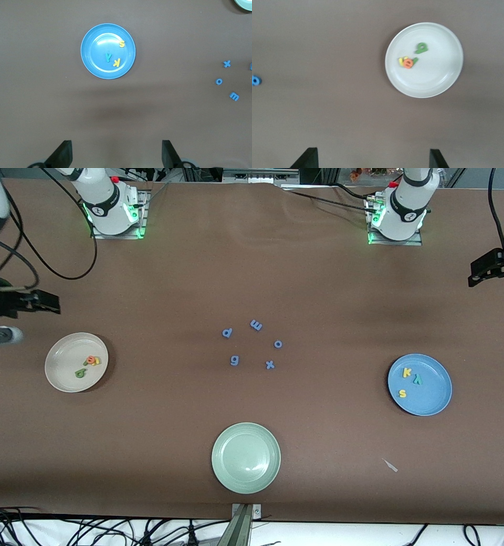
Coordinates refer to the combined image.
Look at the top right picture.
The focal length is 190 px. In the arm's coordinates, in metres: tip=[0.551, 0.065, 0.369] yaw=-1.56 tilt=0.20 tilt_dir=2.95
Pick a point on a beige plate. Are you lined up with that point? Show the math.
Beige plate: at (440, 68)
Where the gripper would land: (387, 65)
Error right in the picture ≈ 0.143 m
Error up in the picture ≈ -0.014 m
Picture right, in the arm's axes = (cos(yaw), sin(yaw)) = (cos(-1.56), sin(-1.56)) = (0.011, -1.000)
Picture up, in the arm's axes = (-sin(yaw), cos(yaw)) = (1.000, 0.011)
Move = error right * picture right + error up * picture up = 0.143 * (0.011, -1.000) + (-0.014) * (1.000, 0.011) = (-0.012, -0.143) m
Target = tip + move = (0.551, 0.065) + (-0.012, -0.143) = (0.539, -0.078) m
Distance to move = sqrt((-0.012)^2 + (-0.143)^2) = 0.144 m
Lined up (within 0.02 m)? 0.144 >= 0.02, so no
